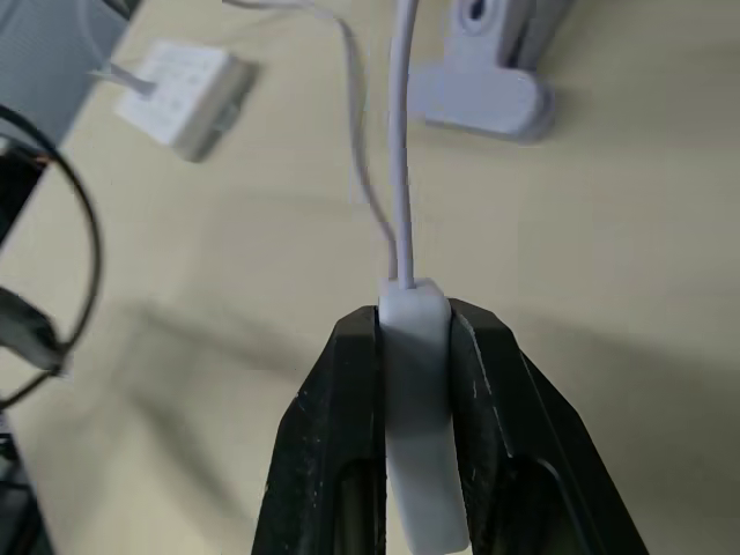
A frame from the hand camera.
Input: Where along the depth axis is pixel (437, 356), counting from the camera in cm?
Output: The camera sees pixel (437, 356) at a depth of 8.2 cm.
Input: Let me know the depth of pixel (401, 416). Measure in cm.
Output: The estimated depth of pixel (401, 416) from the camera is 8.3 cm.
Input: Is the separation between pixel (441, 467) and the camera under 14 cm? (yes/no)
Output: Yes.
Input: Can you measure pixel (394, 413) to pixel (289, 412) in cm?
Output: The distance separating pixel (394, 413) and pixel (289, 412) is roughly 2.3 cm.
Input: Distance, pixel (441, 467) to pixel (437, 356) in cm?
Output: Going straight from pixel (441, 467) to pixel (437, 356) covers 2.2 cm.
